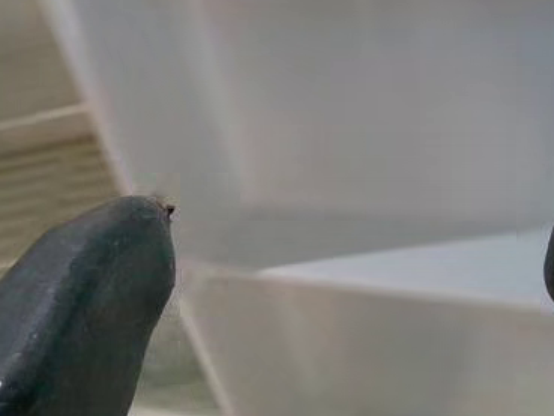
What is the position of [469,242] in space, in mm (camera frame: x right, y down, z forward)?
(111, 20, 347)

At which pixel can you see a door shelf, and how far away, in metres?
(443, 287), 0.336 metres

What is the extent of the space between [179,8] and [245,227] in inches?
5.78

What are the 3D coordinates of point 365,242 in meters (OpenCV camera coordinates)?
(0.053, 0.021, 0.367)

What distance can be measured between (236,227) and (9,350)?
1.059 feet

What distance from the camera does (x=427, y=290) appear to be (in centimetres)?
34.0

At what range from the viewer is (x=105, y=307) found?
7.6 cm

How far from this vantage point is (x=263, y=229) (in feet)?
1.265

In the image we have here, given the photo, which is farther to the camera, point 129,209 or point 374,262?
point 374,262

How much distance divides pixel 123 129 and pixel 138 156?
0.058 ft

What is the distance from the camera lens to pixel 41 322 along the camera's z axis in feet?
0.214

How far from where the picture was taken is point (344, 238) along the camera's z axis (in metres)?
0.370

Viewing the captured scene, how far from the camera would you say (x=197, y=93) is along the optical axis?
1.082 feet

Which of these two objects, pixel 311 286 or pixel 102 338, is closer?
pixel 102 338

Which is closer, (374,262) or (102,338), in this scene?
(102,338)

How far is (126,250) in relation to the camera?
0.274ft

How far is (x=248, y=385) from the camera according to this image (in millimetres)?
450

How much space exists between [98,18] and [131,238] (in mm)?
226
